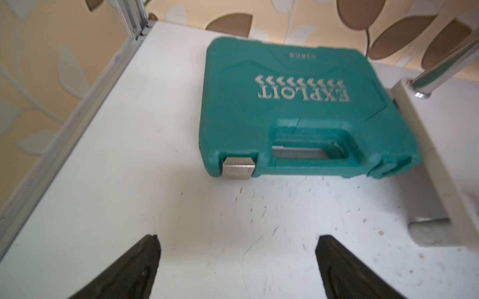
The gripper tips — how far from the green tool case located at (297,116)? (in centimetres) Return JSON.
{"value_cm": 13.9}
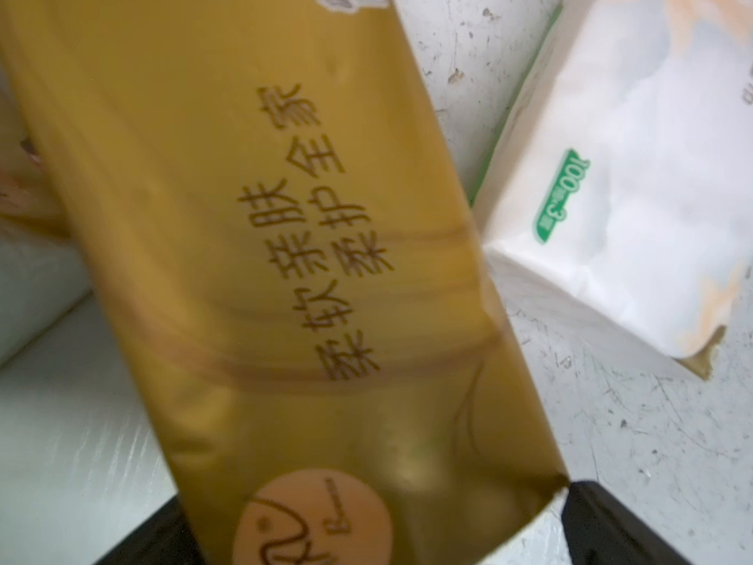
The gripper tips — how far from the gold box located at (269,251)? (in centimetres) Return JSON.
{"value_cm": 6.7}
